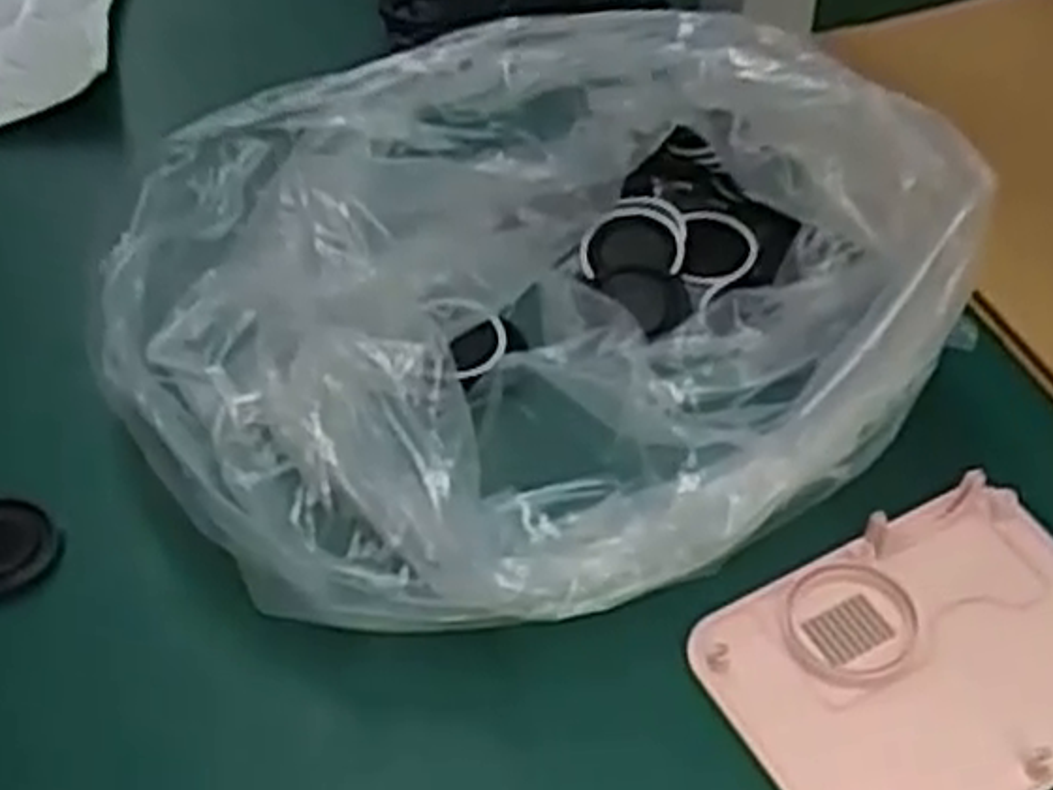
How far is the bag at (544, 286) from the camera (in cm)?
44.7
